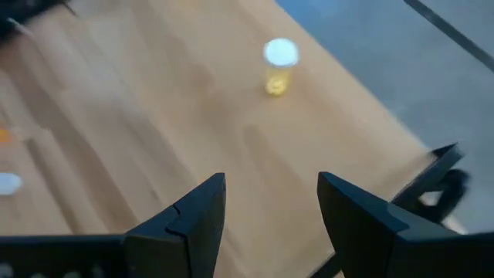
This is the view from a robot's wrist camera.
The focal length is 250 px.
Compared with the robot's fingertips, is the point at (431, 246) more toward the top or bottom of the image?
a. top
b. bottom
b. bottom
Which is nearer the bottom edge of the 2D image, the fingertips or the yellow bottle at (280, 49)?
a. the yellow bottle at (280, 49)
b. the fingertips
b. the fingertips
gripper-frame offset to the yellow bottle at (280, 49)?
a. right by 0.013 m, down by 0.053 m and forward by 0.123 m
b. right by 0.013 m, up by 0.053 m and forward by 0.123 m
b. right by 0.013 m, up by 0.053 m and forward by 0.123 m
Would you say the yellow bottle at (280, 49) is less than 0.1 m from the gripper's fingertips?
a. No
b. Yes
a. No
